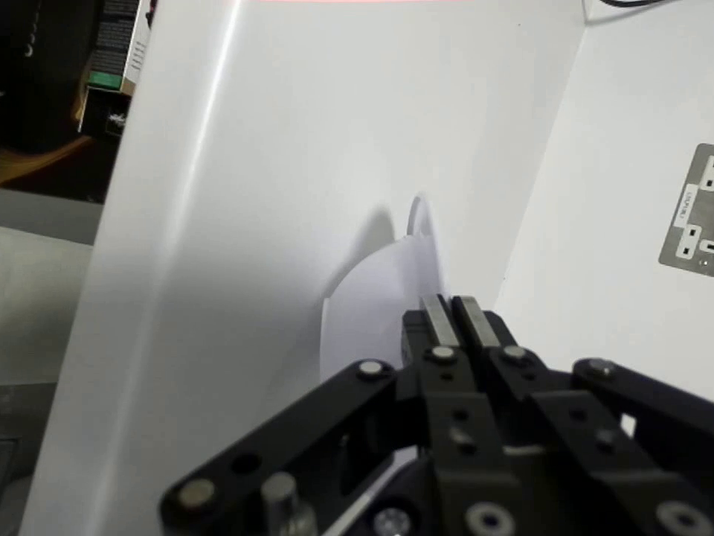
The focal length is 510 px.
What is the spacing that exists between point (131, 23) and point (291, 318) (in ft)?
0.681

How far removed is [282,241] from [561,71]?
0.526 metres

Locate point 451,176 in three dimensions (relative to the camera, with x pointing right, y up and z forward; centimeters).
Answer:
(6.9, 6.6, 37.1)

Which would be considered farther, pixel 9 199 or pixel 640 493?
pixel 9 199

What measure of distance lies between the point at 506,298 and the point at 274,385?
0.502 m

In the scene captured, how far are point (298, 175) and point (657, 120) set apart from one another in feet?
1.903

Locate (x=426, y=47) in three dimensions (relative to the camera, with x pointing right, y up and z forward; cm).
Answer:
(3.7, 11.7, 27.0)

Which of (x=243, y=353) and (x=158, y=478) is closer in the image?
(x=158, y=478)

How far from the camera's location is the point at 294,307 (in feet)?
0.757

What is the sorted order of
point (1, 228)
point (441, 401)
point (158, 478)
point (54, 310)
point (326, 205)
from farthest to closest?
point (54, 310)
point (1, 228)
point (326, 205)
point (158, 478)
point (441, 401)

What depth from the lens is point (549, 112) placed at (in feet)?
2.004

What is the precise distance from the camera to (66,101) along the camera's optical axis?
1.005ft

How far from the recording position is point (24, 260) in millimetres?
298

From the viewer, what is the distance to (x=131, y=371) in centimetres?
16.2

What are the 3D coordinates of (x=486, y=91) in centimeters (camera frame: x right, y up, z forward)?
(9.7, 13.2, 38.3)

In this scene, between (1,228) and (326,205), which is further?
(1,228)

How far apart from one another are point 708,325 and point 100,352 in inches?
25.15

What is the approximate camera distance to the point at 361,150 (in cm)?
24.2

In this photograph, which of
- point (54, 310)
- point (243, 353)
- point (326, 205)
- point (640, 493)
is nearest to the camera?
point (640, 493)

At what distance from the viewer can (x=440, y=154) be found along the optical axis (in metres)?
0.335

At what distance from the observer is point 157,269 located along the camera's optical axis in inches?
6.29

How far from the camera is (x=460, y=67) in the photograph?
323mm

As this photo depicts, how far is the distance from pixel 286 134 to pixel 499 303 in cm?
54.6
